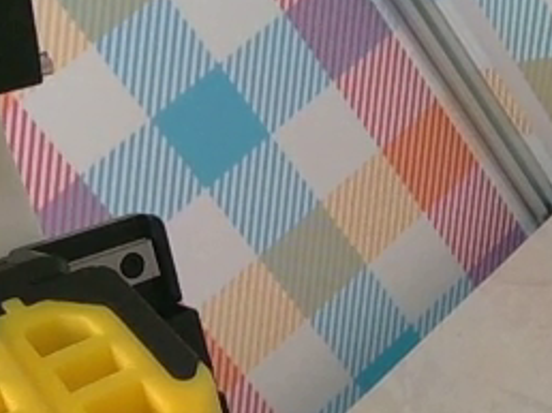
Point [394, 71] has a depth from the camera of 0.898 m.
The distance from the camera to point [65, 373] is 0.132 m.
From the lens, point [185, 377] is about 0.129 m away.
